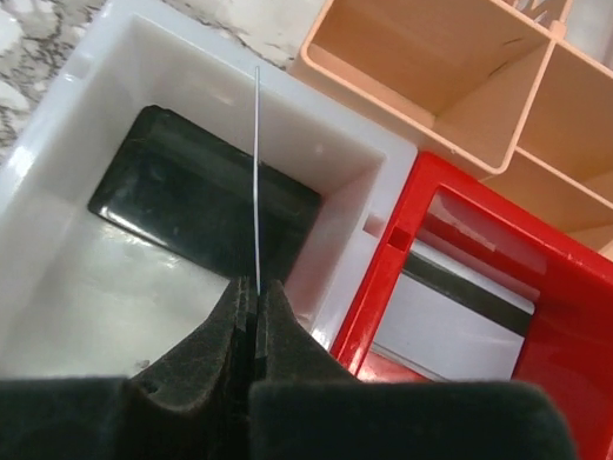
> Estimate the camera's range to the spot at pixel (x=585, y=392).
22.0 cm.
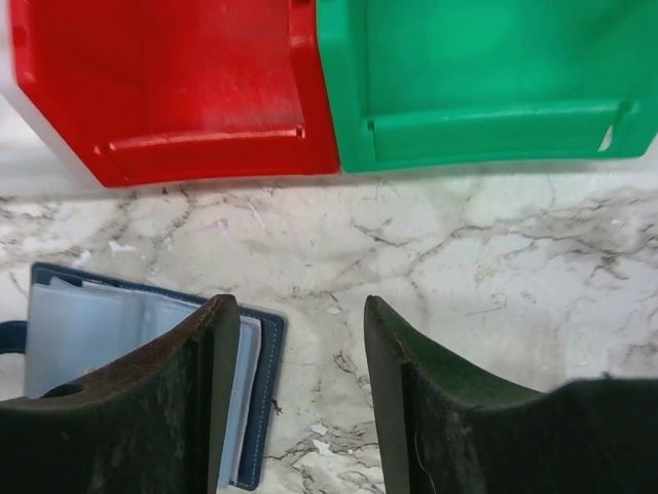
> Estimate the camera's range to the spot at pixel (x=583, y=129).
17.1 cm.
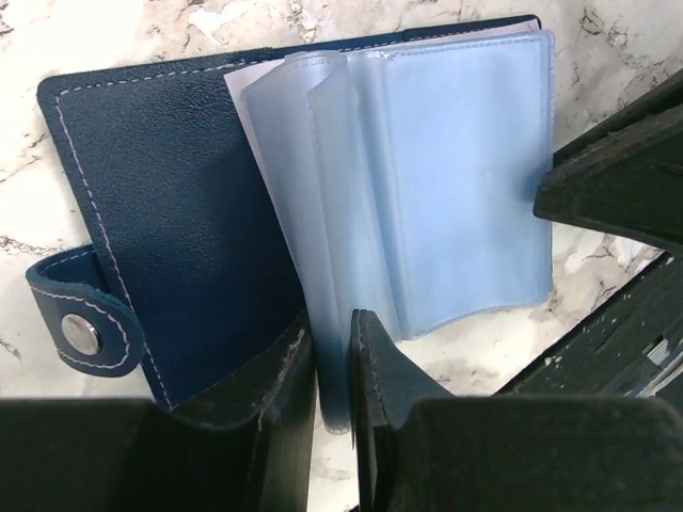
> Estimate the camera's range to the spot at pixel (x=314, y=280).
13.1 cm.
